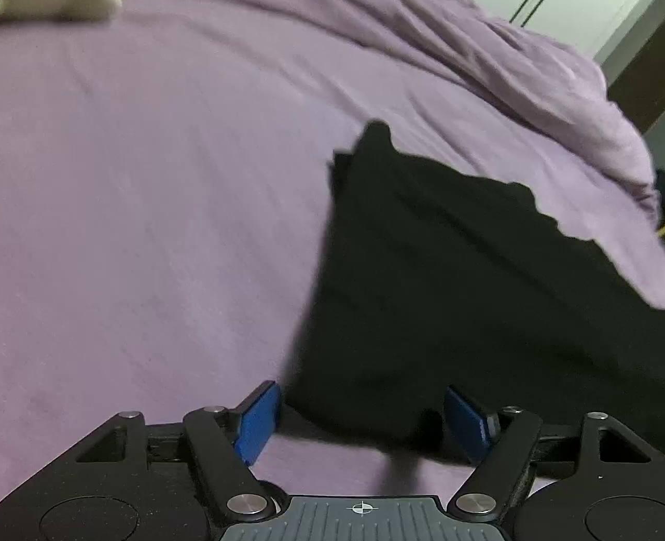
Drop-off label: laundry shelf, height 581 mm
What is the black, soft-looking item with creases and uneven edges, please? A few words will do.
A folded black cloth
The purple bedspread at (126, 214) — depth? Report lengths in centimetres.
around 18.1 centimeters
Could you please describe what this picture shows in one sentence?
A robot gripper with blue-padded fingers is held over a light purple bedspread, with a piece of folded black fabric lying in front of it.
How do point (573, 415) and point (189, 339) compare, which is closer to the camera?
point (189, 339)
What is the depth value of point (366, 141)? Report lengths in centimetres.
around 30.0 centimeters
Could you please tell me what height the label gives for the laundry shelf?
581 mm
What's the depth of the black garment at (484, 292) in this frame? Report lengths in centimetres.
around 23.8 centimeters
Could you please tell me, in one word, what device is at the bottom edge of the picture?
Gripper
